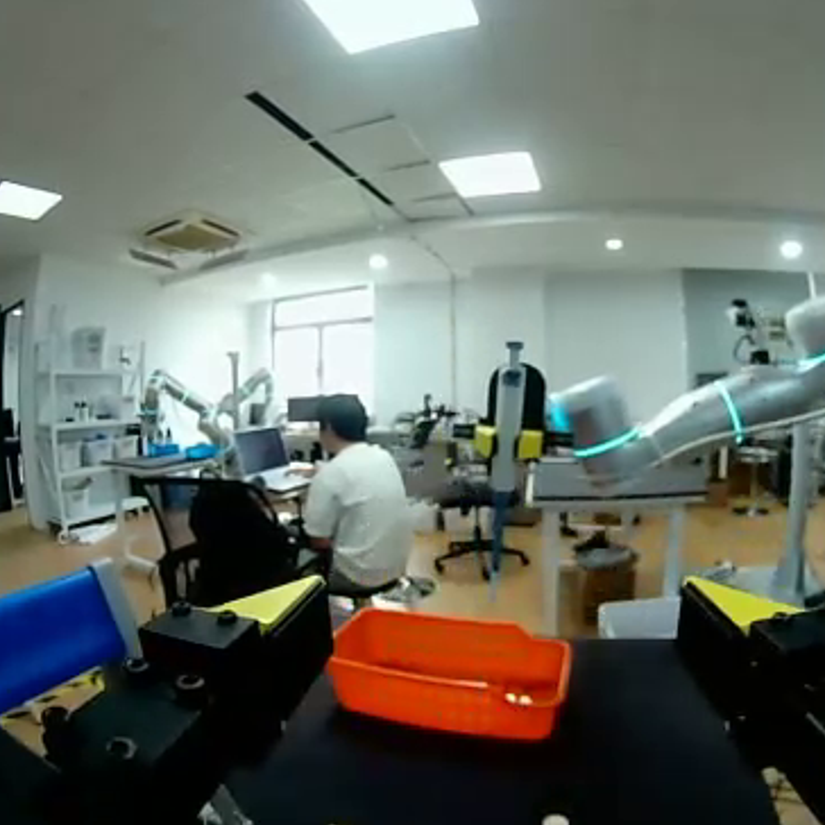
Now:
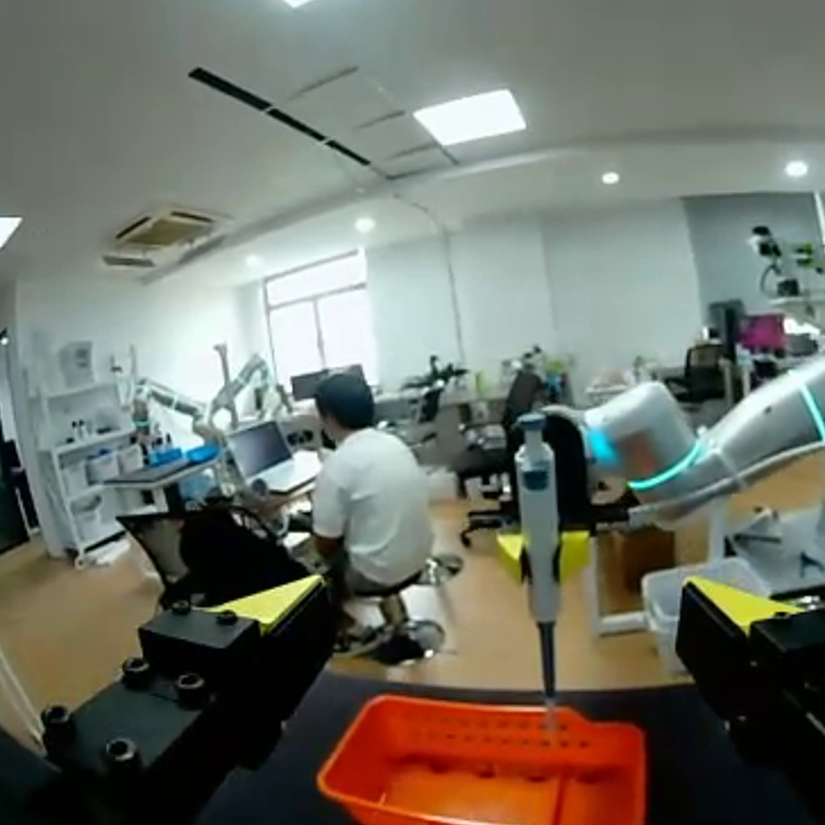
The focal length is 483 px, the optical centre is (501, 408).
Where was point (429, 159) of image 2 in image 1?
[447, 208]
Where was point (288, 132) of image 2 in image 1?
[324, 164]
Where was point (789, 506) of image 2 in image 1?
[748, 561]
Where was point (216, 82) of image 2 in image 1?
[268, 107]
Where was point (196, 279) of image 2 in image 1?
[211, 289]
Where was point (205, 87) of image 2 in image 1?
[257, 110]
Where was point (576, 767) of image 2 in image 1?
[522, 676]
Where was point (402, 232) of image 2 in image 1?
[413, 273]
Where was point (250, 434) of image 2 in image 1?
[253, 436]
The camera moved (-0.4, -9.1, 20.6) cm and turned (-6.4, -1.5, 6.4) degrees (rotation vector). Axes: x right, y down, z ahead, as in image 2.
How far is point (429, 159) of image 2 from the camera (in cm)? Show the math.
Match in image 1: (447, 208)
Lens distortion: too large to triangulate
Estimated depth ≈ 324.7 cm
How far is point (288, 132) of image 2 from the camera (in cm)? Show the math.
Match in image 1: (324, 164)
Lens distortion: too large to triangulate
Estimated depth ≈ 229.0 cm
